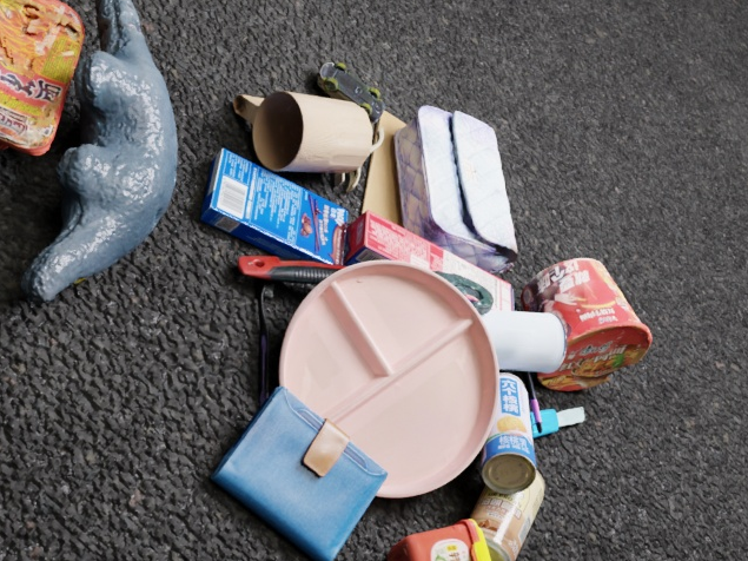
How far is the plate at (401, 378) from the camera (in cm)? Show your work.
Opposite edges: (313, 287), (472, 462)
True span parallel to the image plane: about 22.9 cm
Apparent span = sqrt((472 - 313)^2 + (462 - 287)^2) = 236 px
Focal length: about 1080 px
Depth = focal length * true span / apparent span = 1080 * 22.9 / 236 = 104.8 cm
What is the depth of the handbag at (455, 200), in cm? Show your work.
Opposite edges: (459, 112), (485, 270)
True span parallel to the image plane: about 18.8 cm
Apparent span = sqrt((485 - 459)^2 + (270 - 112)^2) = 160 px
Depth = focal length * true span / apparent span = 1080 * 18.8 / 160 = 126.9 cm
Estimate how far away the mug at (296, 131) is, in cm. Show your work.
Opposite edges: (251, 131), (374, 131)
True span parallel to the image plane: about 13.4 cm
Apparent span = 374 - 251 = 123 px
Depth = focal length * true span / apparent span = 1080 * 13.4 / 123 = 117.7 cm
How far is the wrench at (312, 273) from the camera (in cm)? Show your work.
Opposite edges: (241, 273), (514, 296)
True span parallel to the image plane: about 27.9 cm
Apparent span = sqrt((514 - 241)^2 + (296 - 273)^2) = 274 px
Depth = focal length * true span / apparent span = 1080 * 27.9 / 274 = 110.0 cm
